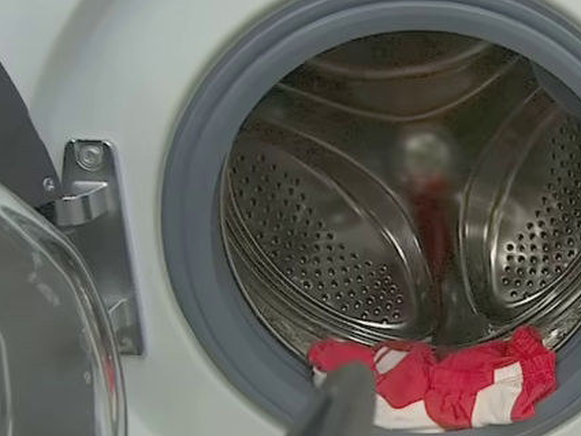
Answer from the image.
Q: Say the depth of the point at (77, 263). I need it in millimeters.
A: The camera is 285 millimeters from the point at (77, 263).
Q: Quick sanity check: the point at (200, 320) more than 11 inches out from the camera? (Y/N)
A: Y
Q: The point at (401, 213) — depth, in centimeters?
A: It's about 75.1 centimeters away.
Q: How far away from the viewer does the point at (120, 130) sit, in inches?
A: Depth: 16.6 inches.
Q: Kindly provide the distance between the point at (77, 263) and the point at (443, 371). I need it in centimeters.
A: Straight line: 29.2 centimeters.
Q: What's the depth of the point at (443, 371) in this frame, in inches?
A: Its depth is about 19.3 inches.
